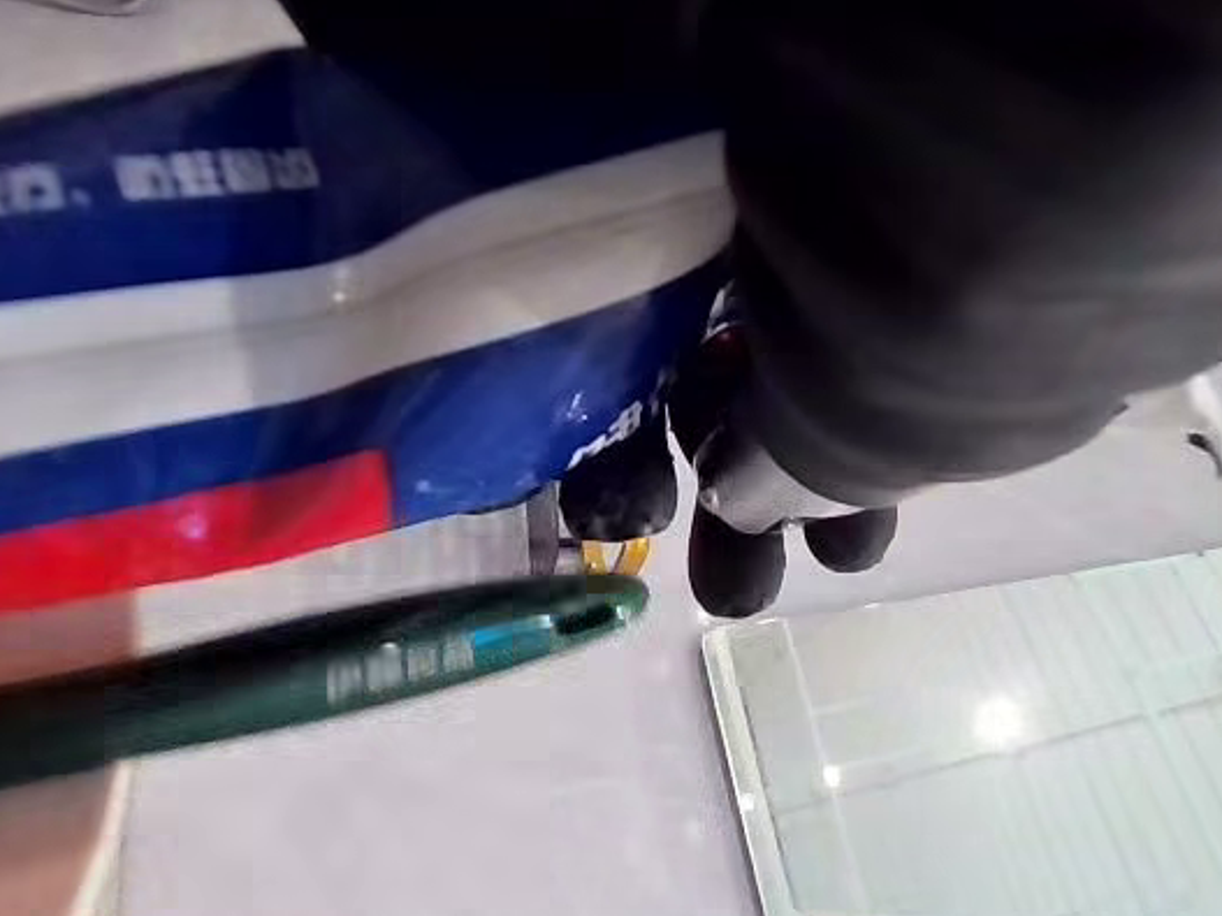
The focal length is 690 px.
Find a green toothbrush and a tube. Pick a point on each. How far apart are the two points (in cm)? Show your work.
Green toothbrush: pixel (304, 673), depth ≈ 9.5 cm
Tube: pixel (256, 337), depth ≈ 6.8 cm
Difference in the image plane ≈ 4.3 cm
Depth difference = 9.5 − 6.8 = 2.7 cm
Total distance = √(difference in the image plane² + depth difference²) = √(4.3² + 2.7²) = 5.1 cm
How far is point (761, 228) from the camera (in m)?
0.063
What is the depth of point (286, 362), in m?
0.070
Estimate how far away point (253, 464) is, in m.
0.072
